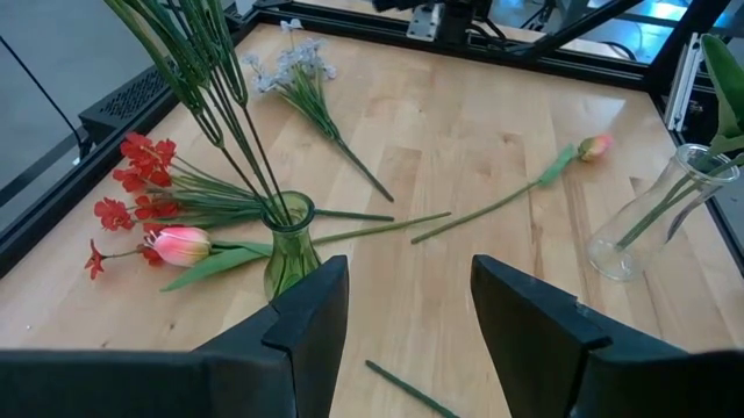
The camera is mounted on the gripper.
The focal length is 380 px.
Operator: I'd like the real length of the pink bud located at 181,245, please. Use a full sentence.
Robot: Physically, the pink bud located at 181,245 is about 48 millimetres in length.
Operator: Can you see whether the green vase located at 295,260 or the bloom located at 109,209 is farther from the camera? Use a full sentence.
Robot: Of the green vase located at 295,260 and the bloom located at 109,209, the camera is farther from the bloom.
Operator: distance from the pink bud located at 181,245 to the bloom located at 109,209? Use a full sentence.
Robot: The real-world distance between the pink bud located at 181,245 and the bloom located at 109,209 is approximately 98 millimetres.
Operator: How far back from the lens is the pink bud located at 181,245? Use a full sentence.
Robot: By my estimate, the pink bud located at 181,245 is 337 millimetres from the camera.
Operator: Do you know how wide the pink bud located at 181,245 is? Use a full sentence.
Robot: The true width of the pink bud located at 181,245 is 34 millimetres.
